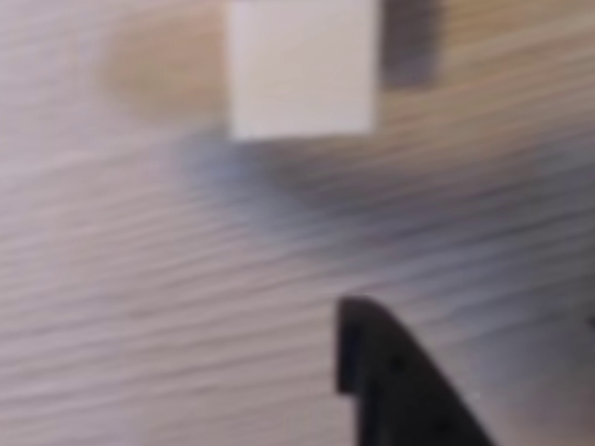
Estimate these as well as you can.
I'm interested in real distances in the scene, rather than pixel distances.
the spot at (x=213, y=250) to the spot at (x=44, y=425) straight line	62 millimetres.
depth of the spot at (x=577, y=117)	171 millimetres.
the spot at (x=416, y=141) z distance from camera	171 millimetres.
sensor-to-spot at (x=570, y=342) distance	191 millimetres.
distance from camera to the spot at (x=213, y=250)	178 millimetres.
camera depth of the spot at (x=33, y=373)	183 millimetres.
